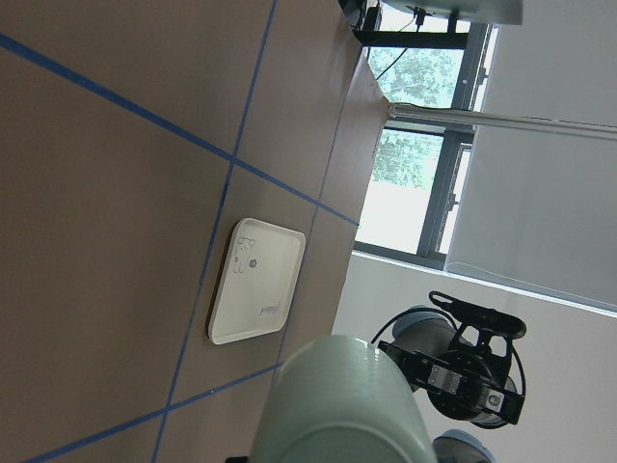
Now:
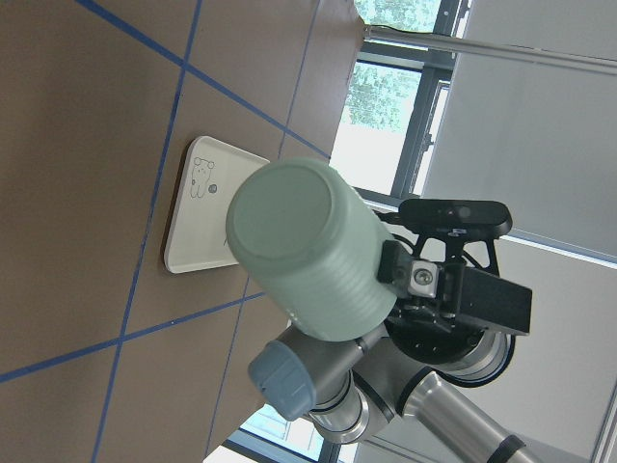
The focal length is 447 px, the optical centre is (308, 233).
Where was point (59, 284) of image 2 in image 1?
[120, 360]
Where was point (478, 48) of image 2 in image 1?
[497, 122]
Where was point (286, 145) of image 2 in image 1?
[318, 217]
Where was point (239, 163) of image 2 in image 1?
[276, 238]
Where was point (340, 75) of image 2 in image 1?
[368, 150]
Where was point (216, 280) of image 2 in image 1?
[253, 348]
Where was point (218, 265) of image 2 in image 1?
[257, 334]
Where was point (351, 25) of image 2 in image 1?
[376, 104]
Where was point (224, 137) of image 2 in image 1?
[263, 216]
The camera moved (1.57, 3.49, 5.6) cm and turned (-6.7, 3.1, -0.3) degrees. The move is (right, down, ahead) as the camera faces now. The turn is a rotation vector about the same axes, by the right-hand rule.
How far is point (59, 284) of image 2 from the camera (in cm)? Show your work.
Same point in image 1: (120, 360)
Lens distortion: small
Without the rotation = (120, 360) rotated by (6.7, -3.1, 0.3) degrees = (96, 306)
Parallax in x = 96 − 59 = 37 px
Pixels from centre = 96 − 308 = -212 px
Depth = (focal length × move right − pixels from centre × move ahead) / parallax = (447 × 1.57 − (-212) × 5.6) / 37 = (701.79 − (-1187.2)) / 37 = 1888.99 / 37 = 51.1 cm
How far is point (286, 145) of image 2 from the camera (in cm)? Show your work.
Same point in image 1: (318, 217)
Lens distortion: small
Without the rotation = (318, 217) rotated by (6.7, -3.1, 0.3) degrees = (294, 164)
Parallax in y = 164 − 145 = 19 px
Pixels from centre = 164 − 233 = -69 px
Depth = (focal length × move down − pixels from centre × move ahead) / parallax = (447 × 3.49 − (-69) × 5.6) / 19 = (1560.03 − (-386.4)) / 19 = 1946.43 / 19 = 102.4 cm
